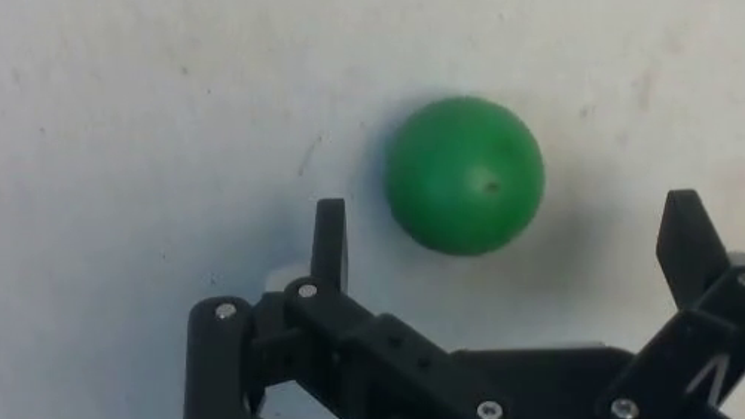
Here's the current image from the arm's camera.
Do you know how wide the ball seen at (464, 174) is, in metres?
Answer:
around 0.043 metres
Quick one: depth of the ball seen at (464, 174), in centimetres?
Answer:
around 22.9 centimetres
